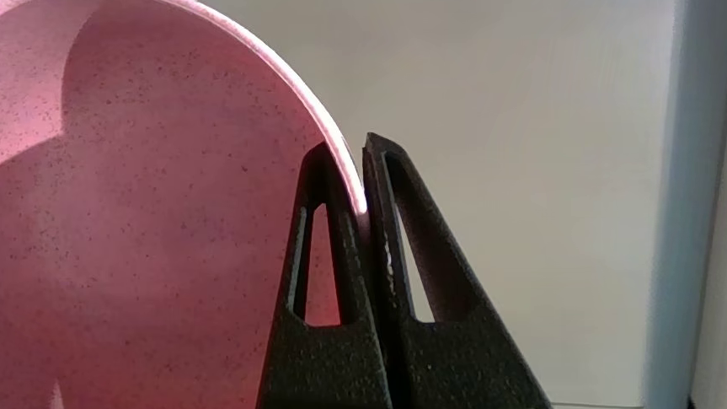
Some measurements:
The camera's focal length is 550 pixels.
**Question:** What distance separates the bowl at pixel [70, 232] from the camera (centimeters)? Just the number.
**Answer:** 16.6

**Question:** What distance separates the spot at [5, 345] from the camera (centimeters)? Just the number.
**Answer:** 15.7

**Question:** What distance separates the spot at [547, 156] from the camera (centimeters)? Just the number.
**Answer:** 22.6

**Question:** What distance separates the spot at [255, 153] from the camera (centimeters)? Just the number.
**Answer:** 15.1

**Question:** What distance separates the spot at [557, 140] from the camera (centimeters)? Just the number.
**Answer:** 22.2

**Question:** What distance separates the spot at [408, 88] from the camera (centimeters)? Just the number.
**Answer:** 22.2

